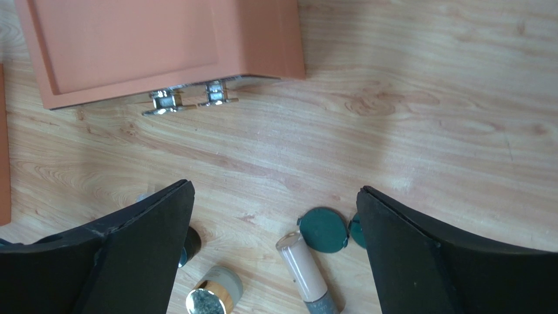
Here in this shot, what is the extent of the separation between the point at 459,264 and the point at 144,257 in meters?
0.09

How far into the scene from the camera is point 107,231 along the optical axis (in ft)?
0.26

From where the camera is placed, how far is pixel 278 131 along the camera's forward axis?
0.997ft

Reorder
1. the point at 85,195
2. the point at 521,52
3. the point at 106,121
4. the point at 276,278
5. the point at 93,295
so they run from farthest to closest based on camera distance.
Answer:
the point at 85,195, the point at 106,121, the point at 276,278, the point at 521,52, the point at 93,295

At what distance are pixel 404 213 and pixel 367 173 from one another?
191mm

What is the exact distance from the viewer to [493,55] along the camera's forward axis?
0.23m

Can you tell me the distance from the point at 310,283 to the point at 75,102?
0.27m

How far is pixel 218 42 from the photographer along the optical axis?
0.15 metres

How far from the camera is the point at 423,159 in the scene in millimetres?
264

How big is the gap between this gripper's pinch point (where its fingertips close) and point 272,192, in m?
0.17

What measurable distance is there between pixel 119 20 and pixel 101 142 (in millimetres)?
275

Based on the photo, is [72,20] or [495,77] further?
[495,77]

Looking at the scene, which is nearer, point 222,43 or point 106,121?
point 222,43

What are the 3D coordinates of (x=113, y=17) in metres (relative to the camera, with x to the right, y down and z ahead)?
(-0.099, -0.084, 0.169)

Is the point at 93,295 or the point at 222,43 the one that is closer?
the point at 93,295

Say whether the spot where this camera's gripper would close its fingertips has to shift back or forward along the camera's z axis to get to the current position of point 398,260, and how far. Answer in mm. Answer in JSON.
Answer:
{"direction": "back", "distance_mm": 52}

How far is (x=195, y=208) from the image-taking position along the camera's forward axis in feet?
1.19

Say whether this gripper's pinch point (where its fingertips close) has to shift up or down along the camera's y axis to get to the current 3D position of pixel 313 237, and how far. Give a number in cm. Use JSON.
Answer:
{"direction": "down", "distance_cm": 7.3}

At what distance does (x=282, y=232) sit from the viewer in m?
0.33

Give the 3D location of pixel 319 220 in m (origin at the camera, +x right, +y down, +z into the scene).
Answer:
(0.048, 0.069, 0.303)

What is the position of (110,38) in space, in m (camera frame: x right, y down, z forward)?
(-0.102, -0.073, 0.173)

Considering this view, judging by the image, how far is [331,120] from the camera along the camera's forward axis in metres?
0.28

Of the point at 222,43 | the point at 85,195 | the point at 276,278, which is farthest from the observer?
the point at 85,195

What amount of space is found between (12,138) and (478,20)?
2.082 ft

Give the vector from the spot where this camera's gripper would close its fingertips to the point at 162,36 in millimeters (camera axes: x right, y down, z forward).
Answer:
(-64, -86, 11)

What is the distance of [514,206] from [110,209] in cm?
48.9

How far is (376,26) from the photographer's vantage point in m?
0.25
